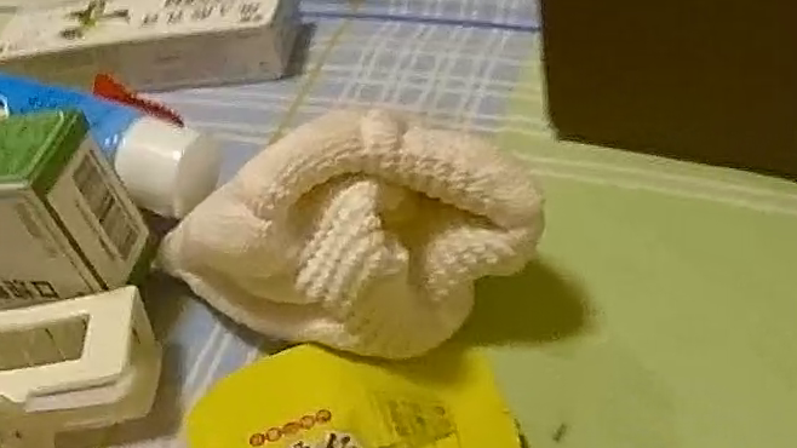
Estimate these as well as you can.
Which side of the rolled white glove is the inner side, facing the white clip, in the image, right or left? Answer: left
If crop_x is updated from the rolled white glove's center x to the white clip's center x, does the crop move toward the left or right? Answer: left
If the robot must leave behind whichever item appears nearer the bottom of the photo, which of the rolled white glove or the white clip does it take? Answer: the rolled white glove
